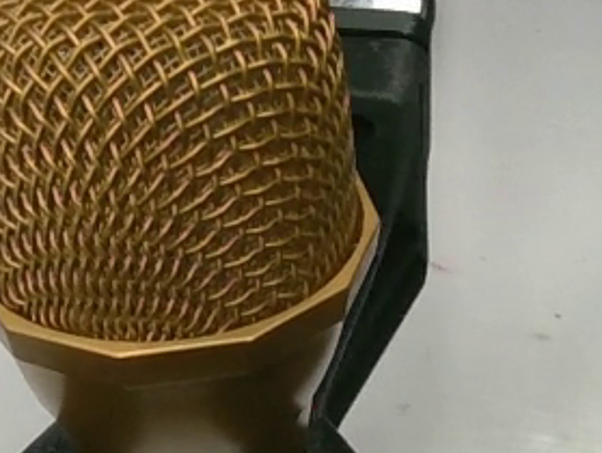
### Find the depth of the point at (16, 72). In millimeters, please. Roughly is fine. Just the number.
88

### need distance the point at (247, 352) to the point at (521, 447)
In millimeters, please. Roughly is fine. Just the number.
425

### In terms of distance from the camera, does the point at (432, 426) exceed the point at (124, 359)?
Yep.

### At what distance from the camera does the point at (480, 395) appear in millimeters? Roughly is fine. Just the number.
500

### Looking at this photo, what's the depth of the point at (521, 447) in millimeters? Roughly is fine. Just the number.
484

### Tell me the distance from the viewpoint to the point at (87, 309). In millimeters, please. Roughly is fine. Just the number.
94

